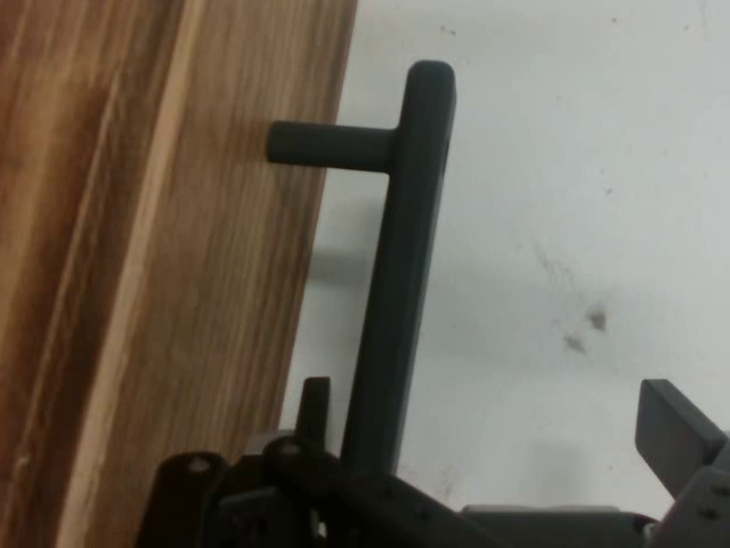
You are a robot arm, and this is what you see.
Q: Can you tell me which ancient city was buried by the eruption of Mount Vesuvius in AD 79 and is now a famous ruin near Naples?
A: Pompeii
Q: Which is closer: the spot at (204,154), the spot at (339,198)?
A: spot at (204,154)
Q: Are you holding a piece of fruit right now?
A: No, no fruit is in view.
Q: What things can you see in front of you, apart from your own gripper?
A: I can see a dark bar handle, a brown wood-grain panel and a white surface with a few smudges.
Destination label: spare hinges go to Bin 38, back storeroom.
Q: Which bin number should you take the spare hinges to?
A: Bin 38
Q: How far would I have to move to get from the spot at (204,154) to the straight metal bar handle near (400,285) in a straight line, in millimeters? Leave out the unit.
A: 64
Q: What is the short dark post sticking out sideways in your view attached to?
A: The brown wood-grain panel
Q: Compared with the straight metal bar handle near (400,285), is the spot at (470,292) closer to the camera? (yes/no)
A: No
